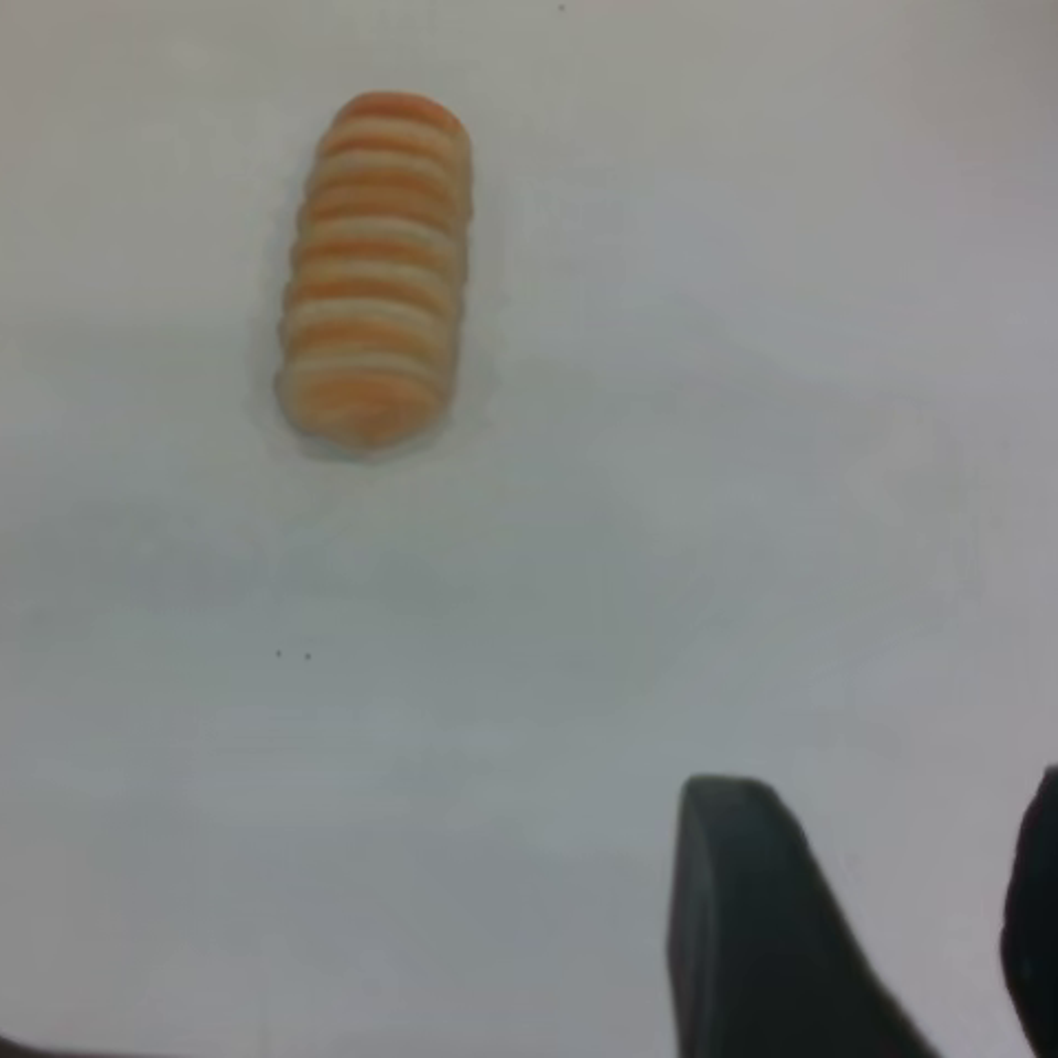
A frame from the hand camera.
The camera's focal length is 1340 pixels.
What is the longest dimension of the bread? The longest side of the bread is approximately 14 cm.
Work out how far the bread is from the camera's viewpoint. Seen from the camera, the bread lies at a depth of 46 cm.
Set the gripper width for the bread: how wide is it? To fit around the bread, the fingers should spread 6 cm.
